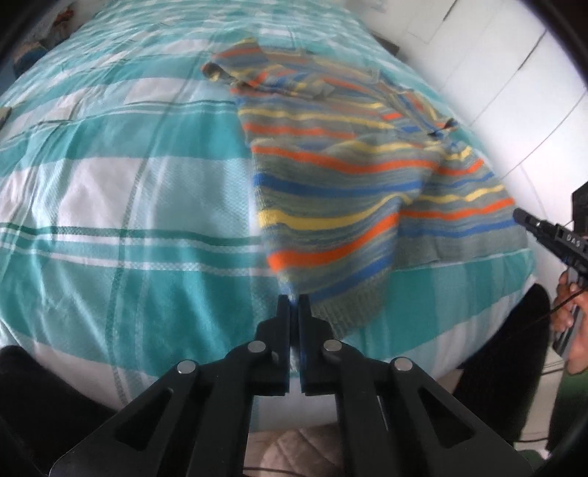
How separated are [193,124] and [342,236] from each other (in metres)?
0.178

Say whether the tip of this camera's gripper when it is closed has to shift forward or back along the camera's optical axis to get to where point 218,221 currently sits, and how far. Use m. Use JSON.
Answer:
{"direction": "forward", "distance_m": 0.024}

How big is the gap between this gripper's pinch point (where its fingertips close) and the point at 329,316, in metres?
0.032

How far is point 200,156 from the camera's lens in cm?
17.5

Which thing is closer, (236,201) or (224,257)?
(224,257)

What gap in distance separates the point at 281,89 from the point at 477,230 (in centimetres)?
32.6

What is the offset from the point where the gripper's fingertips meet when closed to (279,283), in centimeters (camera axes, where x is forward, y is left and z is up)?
(1.3, 0.8, 0.9)

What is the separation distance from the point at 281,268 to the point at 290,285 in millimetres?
12

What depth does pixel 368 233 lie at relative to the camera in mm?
174

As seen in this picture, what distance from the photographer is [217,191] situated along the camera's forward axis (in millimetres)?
165

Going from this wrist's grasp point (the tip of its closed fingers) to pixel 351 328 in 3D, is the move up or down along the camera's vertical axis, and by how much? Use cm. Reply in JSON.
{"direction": "down", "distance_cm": 2.6}

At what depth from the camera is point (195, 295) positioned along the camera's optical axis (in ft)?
0.420

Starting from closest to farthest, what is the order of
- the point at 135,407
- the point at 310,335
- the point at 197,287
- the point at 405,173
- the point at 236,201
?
the point at 135,407 → the point at 310,335 → the point at 197,287 → the point at 236,201 → the point at 405,173

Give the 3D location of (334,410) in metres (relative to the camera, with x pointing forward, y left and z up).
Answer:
(0.131, -0.032, -0.123)

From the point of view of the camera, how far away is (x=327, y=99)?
0.264 meters

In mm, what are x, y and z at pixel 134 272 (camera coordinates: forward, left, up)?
(122, 103, -19)

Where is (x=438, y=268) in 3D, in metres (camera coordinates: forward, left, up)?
(0.195, -0.150, -0.027)

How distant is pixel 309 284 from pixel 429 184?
209 millimetres

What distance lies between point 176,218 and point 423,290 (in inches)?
8.42

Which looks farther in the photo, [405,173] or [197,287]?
[405,173]

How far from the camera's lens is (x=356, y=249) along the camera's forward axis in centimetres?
16.8

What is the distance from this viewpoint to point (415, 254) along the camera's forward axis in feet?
0.621

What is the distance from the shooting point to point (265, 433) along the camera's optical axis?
0.121 metres

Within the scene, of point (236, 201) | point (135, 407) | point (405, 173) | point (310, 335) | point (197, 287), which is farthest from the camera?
point (405, 173)

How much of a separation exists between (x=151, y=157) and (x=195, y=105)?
0.302ft

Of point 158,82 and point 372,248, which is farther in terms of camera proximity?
point 158,82

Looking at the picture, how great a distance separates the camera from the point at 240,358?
0.228 feet
